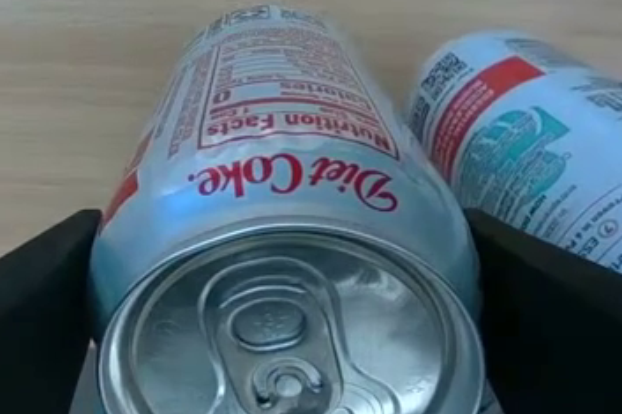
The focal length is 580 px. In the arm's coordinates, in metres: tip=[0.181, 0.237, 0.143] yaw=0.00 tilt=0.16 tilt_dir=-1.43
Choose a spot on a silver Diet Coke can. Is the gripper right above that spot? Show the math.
Silver Diet Coke can: at (281, 268)
Going straight down, the gripper lands at: (287, 243)
Offset right in the picture ≈ -0.004 m
Offset up in the picture ≈ 0.018 m (measured parallel to the ground, though from here the point appears below the landing spot)
Picture right, in the arm's axes = (cos(yaw), sin(yaw)) = (cos(0.00), sin(0.00)) = (1.000, 0.000)
Picture up, in the arm's axes = (-sin(yaw), cos(yaw)) = (0.000, 1.000)
Move = offset right · picture right + offset up · picture up = -0.004 · (1.000, 0.000) + 0.018 · (0.000, 1.000) = (-0.004, 0.018) m
Goal = tip + move = (0.181, 0.237) + (-0.004, 0.018) = (0.177, 0.255) m
Distance to move = √((-0.004)² + 0.018²) = 0.018 m
Lined up (within 0.02 m)? 0.018 < 0.02, so yes
